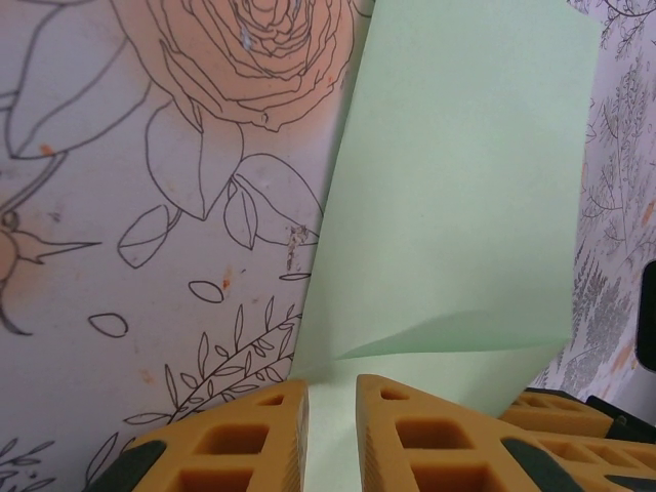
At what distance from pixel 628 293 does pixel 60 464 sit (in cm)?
39.0

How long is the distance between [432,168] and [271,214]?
0.047 m

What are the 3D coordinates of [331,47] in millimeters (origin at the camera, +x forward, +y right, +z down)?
(71, 1, -35)

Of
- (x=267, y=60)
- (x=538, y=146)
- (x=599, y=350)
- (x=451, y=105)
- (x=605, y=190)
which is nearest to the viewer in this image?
(x=267, y=60)

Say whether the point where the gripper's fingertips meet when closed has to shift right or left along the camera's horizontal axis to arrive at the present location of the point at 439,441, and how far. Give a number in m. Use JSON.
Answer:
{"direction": "right", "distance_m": 0.019}

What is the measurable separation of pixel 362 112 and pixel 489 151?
53 mm

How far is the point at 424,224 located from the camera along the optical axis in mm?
105

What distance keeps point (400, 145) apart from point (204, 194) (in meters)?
0.047

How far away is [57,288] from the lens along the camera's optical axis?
0.054m

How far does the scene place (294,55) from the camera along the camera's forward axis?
6.7cm

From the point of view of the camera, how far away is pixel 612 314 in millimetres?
305

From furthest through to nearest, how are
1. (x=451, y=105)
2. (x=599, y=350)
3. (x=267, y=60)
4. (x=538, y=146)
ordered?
(x=599, y=350)
(x=538, y=146)
(x=451, y=105)
(x=267, y=60)

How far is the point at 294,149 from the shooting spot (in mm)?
72

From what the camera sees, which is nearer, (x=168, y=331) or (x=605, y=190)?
(x=168, y=331)

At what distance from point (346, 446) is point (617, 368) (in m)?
0.419

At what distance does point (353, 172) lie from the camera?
0.083 m

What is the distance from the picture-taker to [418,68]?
87mm

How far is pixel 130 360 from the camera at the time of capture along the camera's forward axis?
0.211ft

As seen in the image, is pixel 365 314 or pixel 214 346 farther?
pixel 365 314

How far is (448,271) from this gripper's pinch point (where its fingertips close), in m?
0.051

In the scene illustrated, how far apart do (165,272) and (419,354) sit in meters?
0.082

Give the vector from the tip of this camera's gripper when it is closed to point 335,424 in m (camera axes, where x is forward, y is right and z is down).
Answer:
(0.013, 0.001, 0.012)

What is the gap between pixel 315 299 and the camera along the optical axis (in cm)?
8.7

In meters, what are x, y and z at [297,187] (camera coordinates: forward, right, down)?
(0.075, -0.005, -0.011)

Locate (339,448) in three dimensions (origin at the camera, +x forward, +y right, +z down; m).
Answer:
(0.110, 0.004, 0.056)

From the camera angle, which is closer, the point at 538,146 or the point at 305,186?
the point at 305,186

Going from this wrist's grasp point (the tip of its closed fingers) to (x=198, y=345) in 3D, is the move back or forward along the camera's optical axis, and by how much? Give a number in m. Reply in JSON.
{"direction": "back", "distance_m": 0.022}
